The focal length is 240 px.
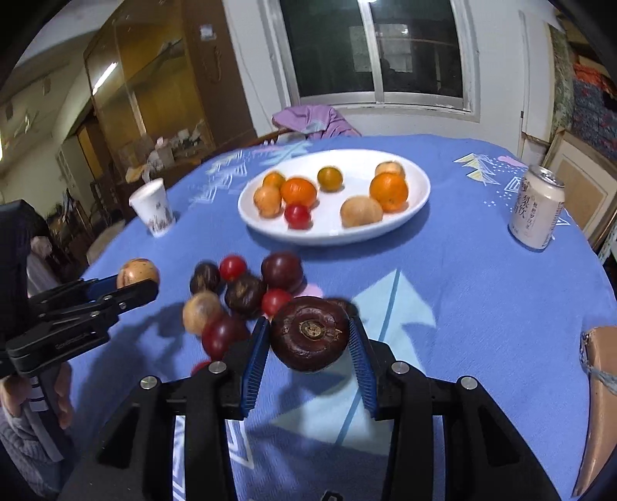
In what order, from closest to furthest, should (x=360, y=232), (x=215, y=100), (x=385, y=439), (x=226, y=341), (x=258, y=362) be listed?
(x=258, y=362) < (x=385, y=439) < (x=226, y=341) < (x=360, y=232) < (x=215, y=100)

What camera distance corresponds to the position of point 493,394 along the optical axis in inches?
4.43

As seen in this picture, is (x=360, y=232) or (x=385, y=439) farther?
(x=360, y=232)

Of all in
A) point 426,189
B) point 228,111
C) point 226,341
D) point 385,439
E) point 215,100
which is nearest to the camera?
point 385,439

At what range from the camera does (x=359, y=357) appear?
9.5 cm

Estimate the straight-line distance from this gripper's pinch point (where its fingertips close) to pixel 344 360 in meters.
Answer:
0.06

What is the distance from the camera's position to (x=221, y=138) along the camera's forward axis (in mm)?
1118

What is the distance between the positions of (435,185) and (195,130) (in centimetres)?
163.1

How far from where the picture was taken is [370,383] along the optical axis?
76 mm

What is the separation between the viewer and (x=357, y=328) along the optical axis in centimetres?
10.8

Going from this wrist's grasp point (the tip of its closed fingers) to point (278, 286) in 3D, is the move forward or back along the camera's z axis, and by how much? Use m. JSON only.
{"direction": "forward", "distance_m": 0.074}

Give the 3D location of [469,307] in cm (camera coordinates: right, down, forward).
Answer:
(13.9, 3.9, 17.1)

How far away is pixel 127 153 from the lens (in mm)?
1312

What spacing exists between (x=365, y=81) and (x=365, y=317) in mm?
1463

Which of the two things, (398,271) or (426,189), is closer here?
(398,271)

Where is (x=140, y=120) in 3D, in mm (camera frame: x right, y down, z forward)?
(-1403, -1176, 1312)

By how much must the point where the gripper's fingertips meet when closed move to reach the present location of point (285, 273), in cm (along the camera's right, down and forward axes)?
(-2.2, -2.7, 7.2)

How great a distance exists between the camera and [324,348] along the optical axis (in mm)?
111

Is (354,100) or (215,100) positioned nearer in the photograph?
(215,100)

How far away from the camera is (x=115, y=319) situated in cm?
12.7

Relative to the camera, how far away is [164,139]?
1038 millimetres

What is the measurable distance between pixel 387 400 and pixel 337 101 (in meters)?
1.56

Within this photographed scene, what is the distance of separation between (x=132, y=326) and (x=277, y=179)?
0.911 feet

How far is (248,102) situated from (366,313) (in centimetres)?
156.3

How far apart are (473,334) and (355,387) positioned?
10.4cm

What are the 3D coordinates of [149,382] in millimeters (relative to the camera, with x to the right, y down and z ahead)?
(-57, 42, 62)

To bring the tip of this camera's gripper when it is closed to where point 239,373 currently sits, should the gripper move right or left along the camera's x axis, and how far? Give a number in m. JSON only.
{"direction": "left", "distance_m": 0.026}
